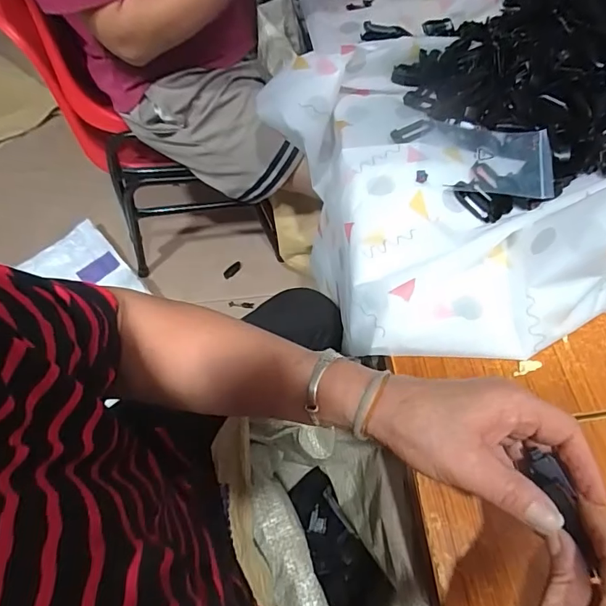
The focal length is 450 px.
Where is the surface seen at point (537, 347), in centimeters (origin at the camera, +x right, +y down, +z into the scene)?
(21.5, 4.1, 38.8)

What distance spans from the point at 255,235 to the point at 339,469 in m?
0.78

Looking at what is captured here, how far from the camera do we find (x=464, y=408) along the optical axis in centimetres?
25.4

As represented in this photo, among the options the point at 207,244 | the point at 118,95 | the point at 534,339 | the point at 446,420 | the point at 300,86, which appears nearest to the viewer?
the point at 446,420

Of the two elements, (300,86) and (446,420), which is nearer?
(446,420)

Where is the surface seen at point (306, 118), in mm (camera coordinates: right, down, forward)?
(8, -247, 602)

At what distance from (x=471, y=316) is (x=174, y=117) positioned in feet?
1.85

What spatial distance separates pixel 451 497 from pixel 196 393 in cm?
21.5

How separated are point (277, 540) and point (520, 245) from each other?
15.08 inches

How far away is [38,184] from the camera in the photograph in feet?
4.45

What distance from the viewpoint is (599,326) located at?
1.374 feet

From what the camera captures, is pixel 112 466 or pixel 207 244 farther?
pixel 207 244

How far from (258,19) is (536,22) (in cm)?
44.6

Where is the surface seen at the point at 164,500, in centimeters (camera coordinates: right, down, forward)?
(-9.6, 14.2, 34.2)

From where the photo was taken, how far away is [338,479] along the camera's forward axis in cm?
57.0

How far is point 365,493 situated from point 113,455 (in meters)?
0.30

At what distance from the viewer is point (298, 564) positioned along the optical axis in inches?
15.98

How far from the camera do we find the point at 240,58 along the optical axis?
2.554ft

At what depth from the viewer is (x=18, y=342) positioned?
0.826 ft

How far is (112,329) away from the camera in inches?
13.00

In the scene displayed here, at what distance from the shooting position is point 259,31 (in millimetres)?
776

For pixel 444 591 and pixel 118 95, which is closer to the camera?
pixel 444 591

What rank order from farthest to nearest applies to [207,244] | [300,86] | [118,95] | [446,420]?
[207,244], [118,95], [300,86], [446,420]
